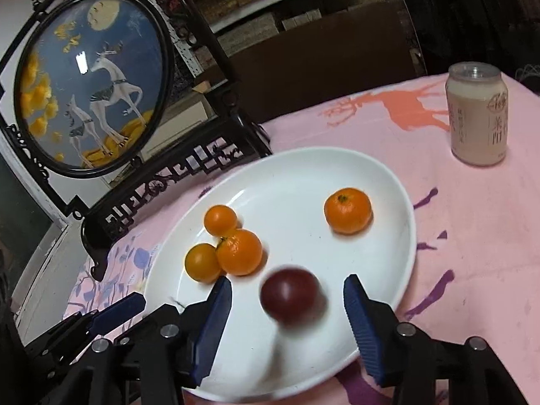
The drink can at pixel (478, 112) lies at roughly 161 millimetres from the camera.
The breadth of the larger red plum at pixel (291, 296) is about 36 millimetres.
